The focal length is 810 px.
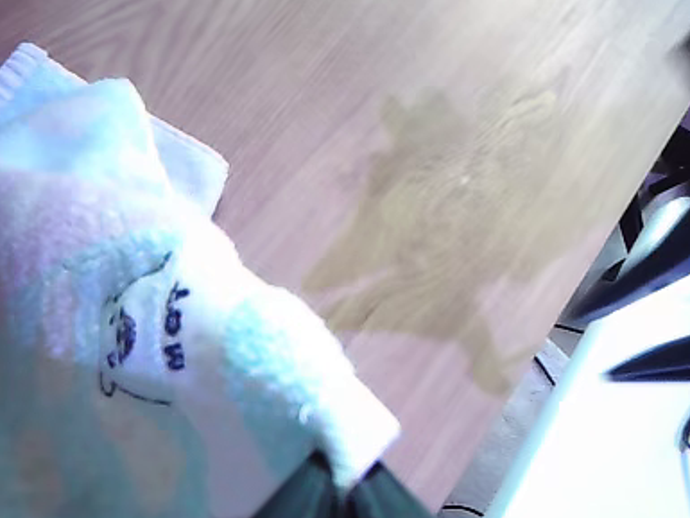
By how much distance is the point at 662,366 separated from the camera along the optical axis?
233mm

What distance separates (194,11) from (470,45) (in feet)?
0.601

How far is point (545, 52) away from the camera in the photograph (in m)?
0.562

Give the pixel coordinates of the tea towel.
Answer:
[88,361]

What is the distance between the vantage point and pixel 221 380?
5.60 inches

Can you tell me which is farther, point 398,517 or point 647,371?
point 647,371

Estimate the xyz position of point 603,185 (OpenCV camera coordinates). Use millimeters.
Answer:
(170, -48, 547)

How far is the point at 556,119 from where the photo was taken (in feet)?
1.792

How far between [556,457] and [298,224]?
0.645 feet

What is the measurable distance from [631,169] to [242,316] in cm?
47.3

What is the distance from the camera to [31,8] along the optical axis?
0.407m

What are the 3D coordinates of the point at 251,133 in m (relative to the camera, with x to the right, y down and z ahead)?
(-0.051, -0.068, 0.440)

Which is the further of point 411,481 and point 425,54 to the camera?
point 425,54

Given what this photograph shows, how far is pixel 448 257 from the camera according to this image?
18.60 inches

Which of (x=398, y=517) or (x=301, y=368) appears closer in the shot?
(x=398, y=517)

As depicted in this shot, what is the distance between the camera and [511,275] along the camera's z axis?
1.604ft

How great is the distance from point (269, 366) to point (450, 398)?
1.053 feet

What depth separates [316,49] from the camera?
0.477 m
